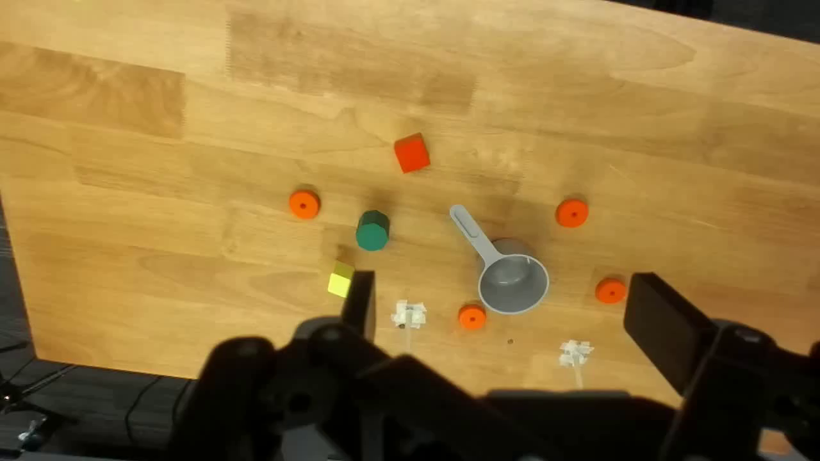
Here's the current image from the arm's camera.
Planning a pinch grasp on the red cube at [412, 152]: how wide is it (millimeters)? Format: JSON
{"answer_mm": 36}
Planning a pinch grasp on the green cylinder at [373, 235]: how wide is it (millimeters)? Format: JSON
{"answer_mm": 39}
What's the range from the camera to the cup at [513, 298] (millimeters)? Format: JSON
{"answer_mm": 619}
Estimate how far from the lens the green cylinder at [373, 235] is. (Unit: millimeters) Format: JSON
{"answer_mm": 547}
